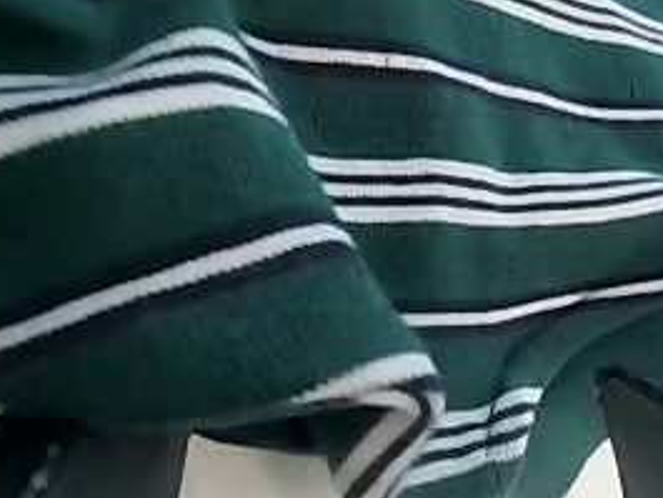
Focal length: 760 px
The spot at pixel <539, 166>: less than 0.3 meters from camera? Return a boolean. true
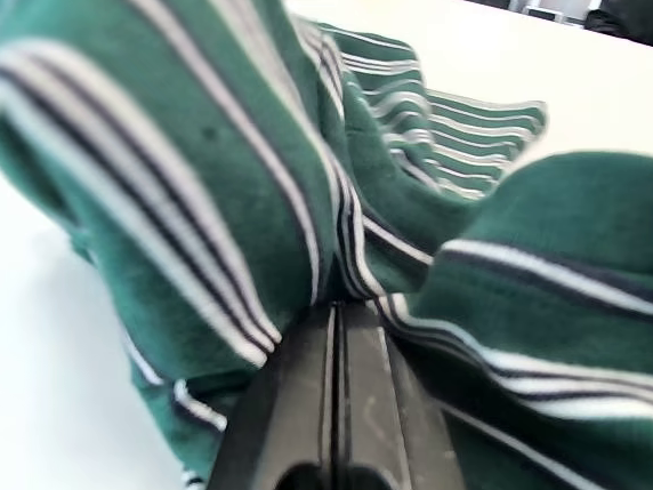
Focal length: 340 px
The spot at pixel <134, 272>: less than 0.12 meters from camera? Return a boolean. true
